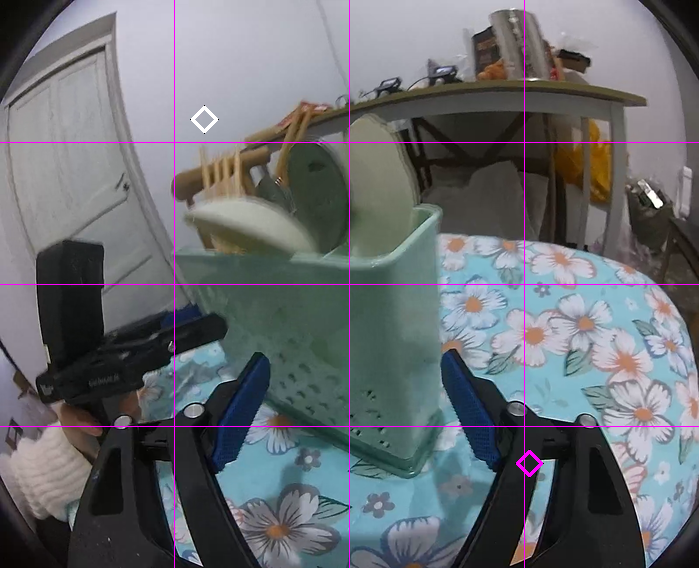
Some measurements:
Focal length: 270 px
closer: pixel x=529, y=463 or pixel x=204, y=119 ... pixel x=529, y=463
